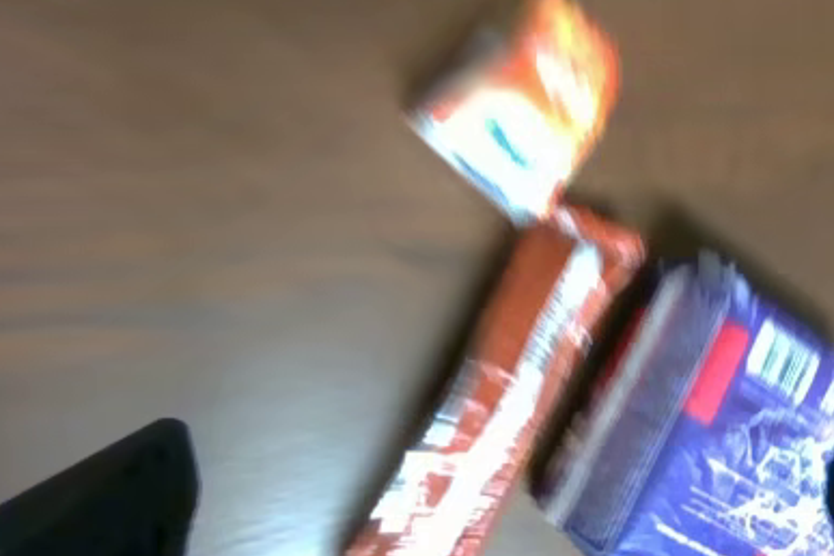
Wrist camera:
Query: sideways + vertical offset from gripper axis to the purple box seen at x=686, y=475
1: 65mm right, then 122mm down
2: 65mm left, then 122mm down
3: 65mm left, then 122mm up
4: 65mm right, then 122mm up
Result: 1
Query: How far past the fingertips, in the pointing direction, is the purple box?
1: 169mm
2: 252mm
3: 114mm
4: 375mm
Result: 3
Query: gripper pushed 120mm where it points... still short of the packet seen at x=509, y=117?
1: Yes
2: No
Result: 1
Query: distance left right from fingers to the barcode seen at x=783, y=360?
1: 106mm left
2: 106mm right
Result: 2
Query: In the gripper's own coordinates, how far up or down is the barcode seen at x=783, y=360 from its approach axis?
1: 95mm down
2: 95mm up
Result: 1
